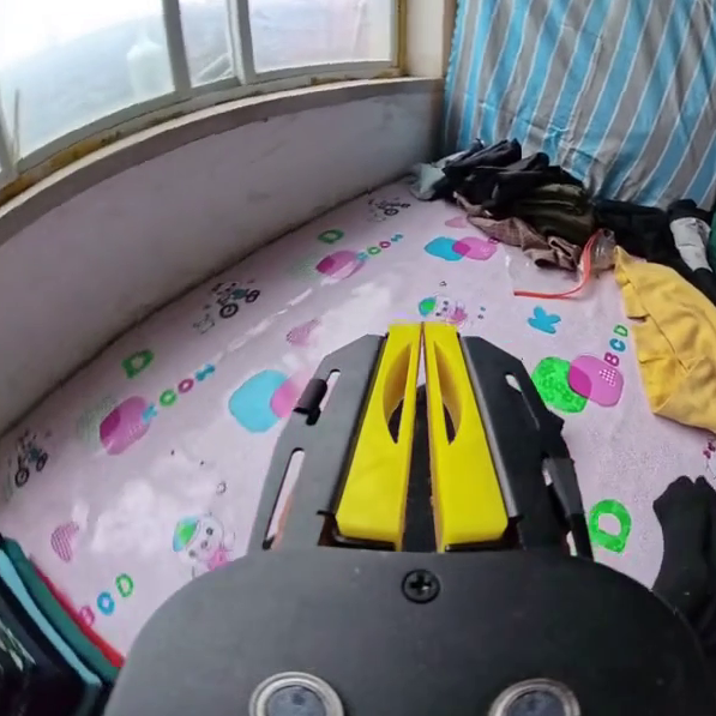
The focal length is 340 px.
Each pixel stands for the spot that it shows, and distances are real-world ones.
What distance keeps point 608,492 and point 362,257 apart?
3.475ft

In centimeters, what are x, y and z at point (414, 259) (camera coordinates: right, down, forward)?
(19.8, -35.4, 117.0)

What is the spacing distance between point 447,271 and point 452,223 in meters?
0.37

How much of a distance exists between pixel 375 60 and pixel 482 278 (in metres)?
1.49

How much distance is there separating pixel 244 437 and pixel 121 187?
2.697ft

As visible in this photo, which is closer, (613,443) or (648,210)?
(613,443)

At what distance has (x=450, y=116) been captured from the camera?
60.64 inches

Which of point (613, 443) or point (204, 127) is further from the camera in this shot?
point (204, 127)

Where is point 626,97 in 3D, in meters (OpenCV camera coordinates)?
(1.072, -1.076, 0.828)

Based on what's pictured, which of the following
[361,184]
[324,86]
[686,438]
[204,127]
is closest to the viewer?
[686,438]

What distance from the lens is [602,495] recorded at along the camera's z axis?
55.1cm

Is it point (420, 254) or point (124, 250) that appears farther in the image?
point (420, 254)

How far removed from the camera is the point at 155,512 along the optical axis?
649mm

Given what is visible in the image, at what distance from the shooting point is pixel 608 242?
1037 millimetres

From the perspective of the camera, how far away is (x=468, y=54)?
1.21m

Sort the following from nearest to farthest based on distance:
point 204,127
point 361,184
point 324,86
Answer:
point 204,127 → point 324,86 → point 361,184

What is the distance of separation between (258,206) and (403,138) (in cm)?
91.5

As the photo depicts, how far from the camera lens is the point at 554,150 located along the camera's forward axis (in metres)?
1.22

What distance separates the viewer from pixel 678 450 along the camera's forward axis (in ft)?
1.84

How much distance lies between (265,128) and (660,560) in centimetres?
168.1

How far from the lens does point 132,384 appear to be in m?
0.91

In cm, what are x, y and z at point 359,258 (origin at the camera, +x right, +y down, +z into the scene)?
(-0.1, -36.2, 120.4)

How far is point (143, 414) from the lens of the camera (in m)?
0.83
